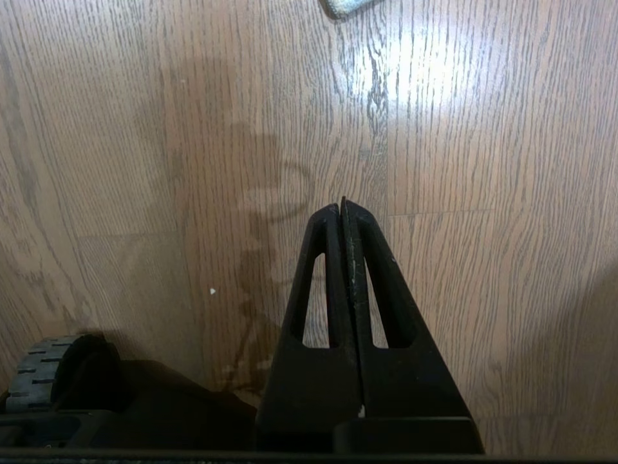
The depth of the spot at (494, 392) is 57.2 cm.
The depth of the spot at (320, 52) is 43.4 cm.
The depth of the spot at (215, 332) is 54.7 cm.
